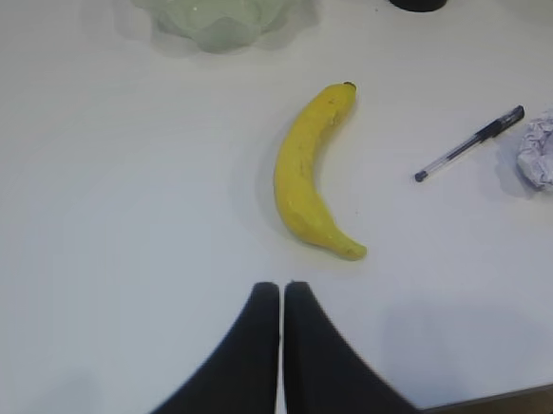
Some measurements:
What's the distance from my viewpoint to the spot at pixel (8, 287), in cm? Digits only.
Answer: 36.4
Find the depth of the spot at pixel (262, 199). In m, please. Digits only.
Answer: 0.414
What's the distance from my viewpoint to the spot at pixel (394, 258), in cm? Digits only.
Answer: 38.0
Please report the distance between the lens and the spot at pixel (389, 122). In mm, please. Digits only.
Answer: 473
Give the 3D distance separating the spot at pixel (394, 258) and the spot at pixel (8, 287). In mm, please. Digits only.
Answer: 304
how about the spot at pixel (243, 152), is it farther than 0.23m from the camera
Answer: yes
